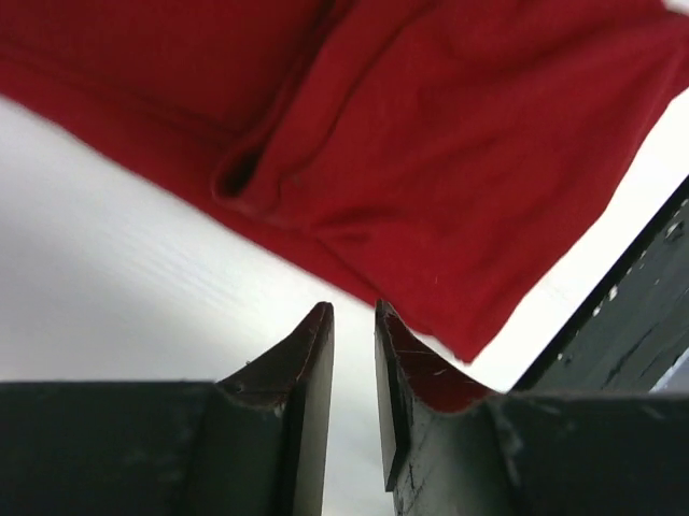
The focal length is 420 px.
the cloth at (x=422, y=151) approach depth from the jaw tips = 4.3 inches
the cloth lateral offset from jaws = 1.5 inches to the right
